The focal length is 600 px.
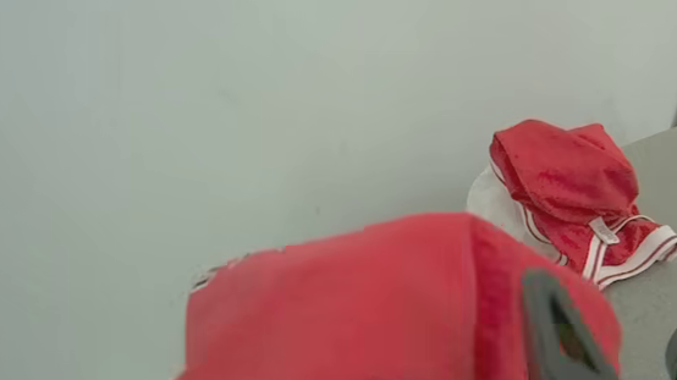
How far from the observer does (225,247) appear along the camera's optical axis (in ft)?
2.565

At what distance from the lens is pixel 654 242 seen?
52.1 cm

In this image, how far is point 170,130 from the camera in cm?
68.4

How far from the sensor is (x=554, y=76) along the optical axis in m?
1.118

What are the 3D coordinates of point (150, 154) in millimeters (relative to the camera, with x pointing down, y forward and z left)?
(-36, 680, 196)

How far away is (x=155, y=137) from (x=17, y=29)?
159 millimetres

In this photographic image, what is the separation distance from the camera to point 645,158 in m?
0.792

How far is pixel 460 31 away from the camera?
2.983 ft

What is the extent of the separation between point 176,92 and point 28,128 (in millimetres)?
144

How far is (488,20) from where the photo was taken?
941mm

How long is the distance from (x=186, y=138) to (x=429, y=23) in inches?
15.12

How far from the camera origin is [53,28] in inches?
22.90

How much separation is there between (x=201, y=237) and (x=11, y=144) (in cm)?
23.1

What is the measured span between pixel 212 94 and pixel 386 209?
32.4 cm

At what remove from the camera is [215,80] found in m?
0.696

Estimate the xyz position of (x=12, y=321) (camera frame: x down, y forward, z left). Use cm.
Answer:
(13.5, 64.7, 32.6)

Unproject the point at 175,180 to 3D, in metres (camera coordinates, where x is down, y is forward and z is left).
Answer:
(-0.009, 0.708, 0.179)
